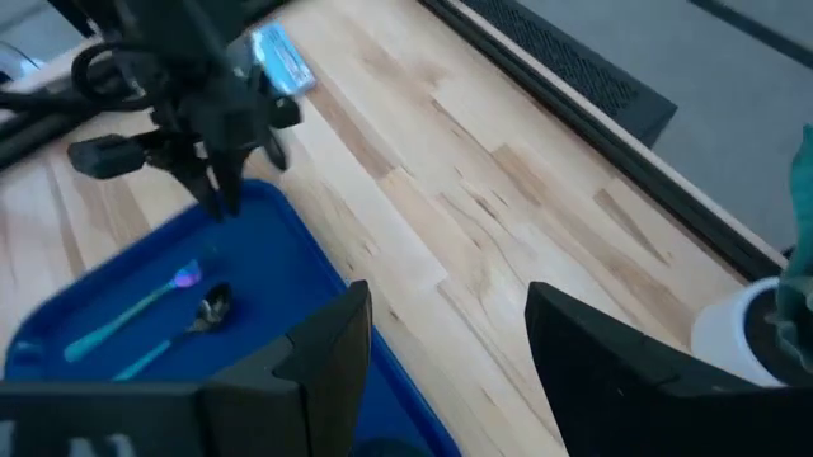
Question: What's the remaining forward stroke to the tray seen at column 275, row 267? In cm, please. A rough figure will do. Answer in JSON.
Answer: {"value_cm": 34}

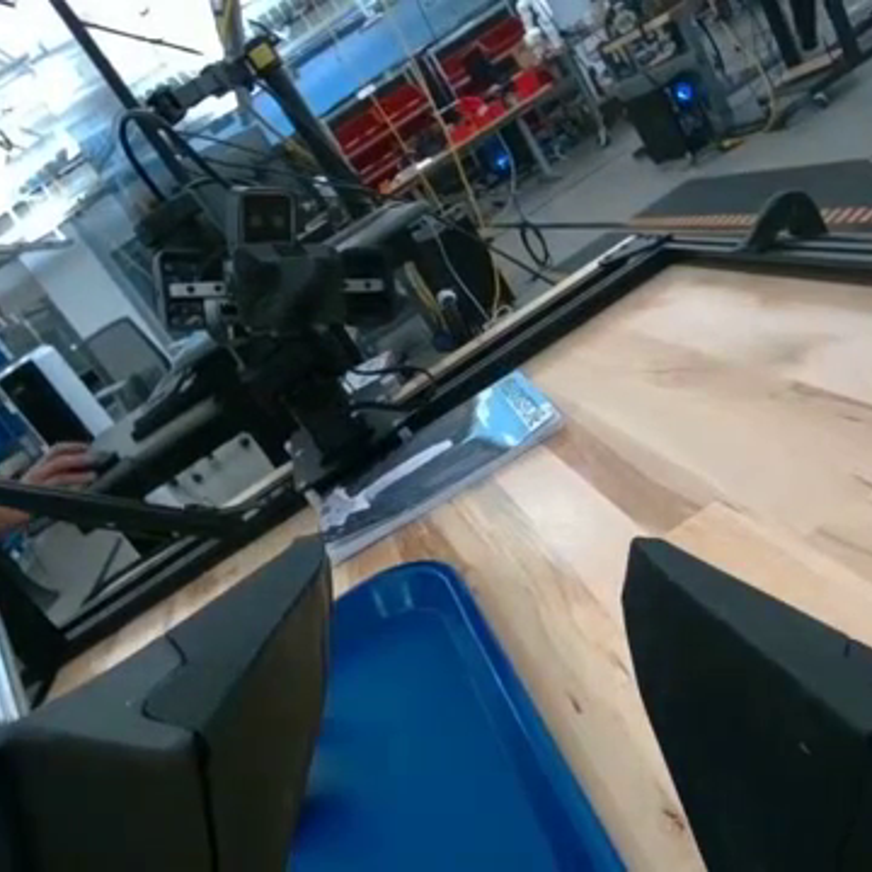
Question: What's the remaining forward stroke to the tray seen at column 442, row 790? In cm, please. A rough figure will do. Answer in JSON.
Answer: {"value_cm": 18}

